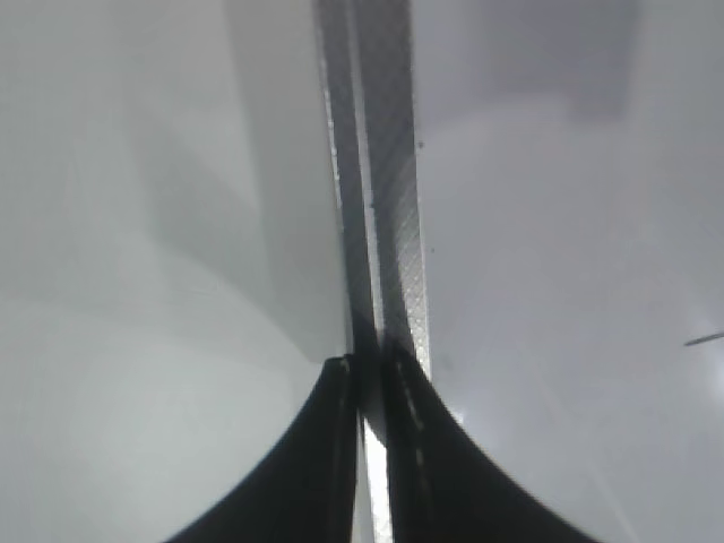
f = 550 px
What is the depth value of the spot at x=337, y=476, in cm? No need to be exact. 8
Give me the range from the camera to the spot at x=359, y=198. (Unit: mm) 108
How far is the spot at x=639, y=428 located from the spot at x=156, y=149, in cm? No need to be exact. 13
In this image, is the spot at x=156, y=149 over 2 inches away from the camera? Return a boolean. true
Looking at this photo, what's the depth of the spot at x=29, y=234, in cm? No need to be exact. 11
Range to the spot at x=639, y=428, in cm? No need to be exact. 14
